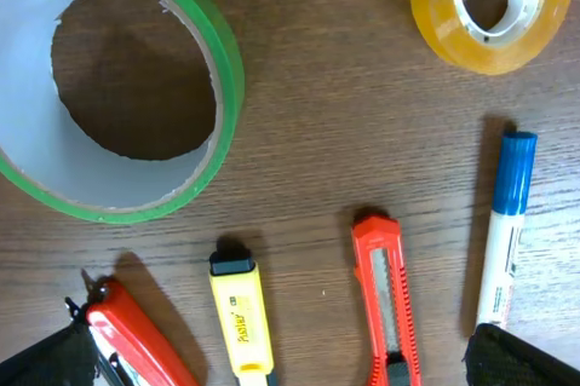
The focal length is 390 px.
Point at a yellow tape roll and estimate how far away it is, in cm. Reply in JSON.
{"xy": [467, 46], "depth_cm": 15.2}
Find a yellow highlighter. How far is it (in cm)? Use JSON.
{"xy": [241, 336], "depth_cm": 21.8}
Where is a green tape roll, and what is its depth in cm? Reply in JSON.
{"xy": [7, 143], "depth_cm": 13.4}
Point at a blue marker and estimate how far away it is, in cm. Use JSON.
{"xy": [503, 247], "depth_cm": 19.7}
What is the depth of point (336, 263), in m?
0.21
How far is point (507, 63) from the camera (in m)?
0.15
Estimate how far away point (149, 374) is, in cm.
21.8
